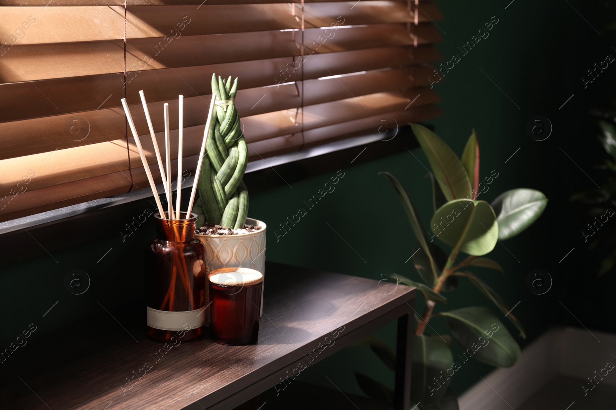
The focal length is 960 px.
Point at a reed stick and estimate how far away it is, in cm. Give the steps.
Position in the image: (179, 156)
Endpoints: (178, 219), (180, 95)
Size in pixels = sqrt((180 - 178)**2 + (219 - 95)**2) = 124 px
True size ~ 12.8 cm
Depth = focal length * true size / size in pixels = 960 * 12.8 / 124 = 99.1 cm
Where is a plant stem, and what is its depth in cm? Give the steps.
Position in the image: (437, 290)
Endpoints: (417, 334), (457, 249)
Size in pixels = sqrt((457 - 417)**2 + (334 - 249)**2) = 94 px
True size ~ 15.4 cm
Depth = focal length * true size / size in pixels = 960 * 15.4 / 94 = 157.3 cm
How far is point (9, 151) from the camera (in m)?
0.978
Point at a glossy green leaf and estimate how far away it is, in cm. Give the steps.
Position in the image: (412, 219)
Endpoints: (387, 172), (436, 279)
Size in pixels = sqrt((436 - 387)**2 + (279 - 172)**2) = 118 px
True size ~ 18.3 cm
Depth = focal length * true size / size in pixels = 960 * 18.3 / 118 = 148.9 cm
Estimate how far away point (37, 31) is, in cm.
99.1
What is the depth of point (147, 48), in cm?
111.3
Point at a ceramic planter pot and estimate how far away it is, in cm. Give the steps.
Position in the image: (235, 252)
Endpoints: (206, 271), (266, 227)
Size in pixels = sqrt((266 - 206)**2 + (271 - 227)**2) = 74 px
True size ~ 8.0 cm
Depth = focal length * true size / size in pixels = 960 * 8.0 / 74 = 103.8 cm
